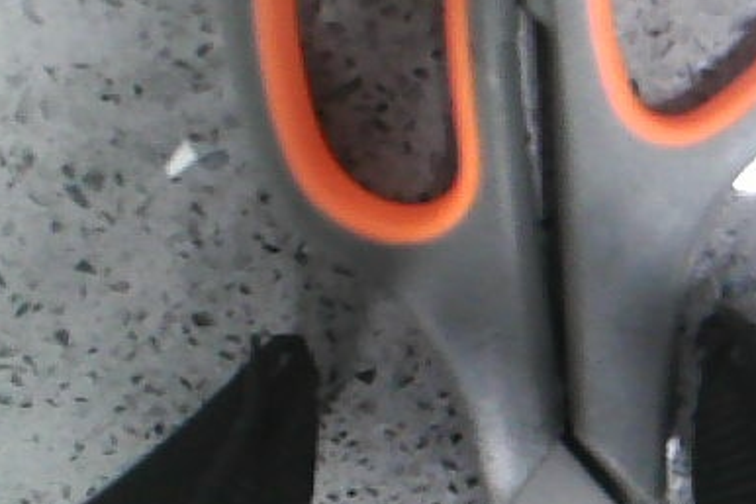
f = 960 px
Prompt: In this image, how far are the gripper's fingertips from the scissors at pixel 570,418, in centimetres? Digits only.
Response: 1.0

